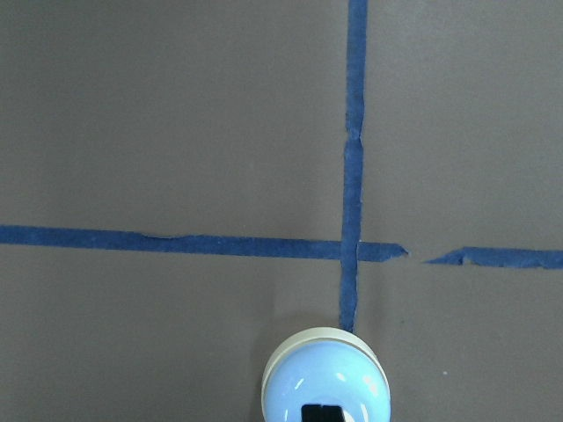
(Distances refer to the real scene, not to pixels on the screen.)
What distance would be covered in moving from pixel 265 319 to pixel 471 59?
173 millimetres

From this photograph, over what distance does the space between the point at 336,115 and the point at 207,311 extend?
12.2cm

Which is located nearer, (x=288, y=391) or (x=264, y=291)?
(x=288, y=391)

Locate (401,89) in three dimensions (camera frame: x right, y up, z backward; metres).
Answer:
(0.062, 0.063, -0.211)

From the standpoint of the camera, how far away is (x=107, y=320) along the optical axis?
21.1cm

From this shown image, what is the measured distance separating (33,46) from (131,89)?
0.055 m

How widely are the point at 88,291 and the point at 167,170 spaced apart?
0.245ft

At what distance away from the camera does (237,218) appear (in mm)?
211

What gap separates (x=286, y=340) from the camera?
0.688ft

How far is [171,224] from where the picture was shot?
0.691 feet

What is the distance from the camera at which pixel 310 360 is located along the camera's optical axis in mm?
186

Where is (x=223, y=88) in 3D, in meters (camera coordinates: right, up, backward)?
(-0.030, 0.063, -0.210)

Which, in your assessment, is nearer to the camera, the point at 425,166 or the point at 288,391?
the point at 288,391

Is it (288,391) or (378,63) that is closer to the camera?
(288,391)

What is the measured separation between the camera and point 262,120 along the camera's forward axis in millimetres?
211

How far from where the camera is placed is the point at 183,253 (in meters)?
0.211

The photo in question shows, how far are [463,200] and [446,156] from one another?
0.024 metres

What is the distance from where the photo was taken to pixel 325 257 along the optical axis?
0.694 ft

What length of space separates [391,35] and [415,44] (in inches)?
0.52

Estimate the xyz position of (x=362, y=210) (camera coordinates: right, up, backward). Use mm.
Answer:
(42, 0, -212)

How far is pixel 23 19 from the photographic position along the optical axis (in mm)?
209
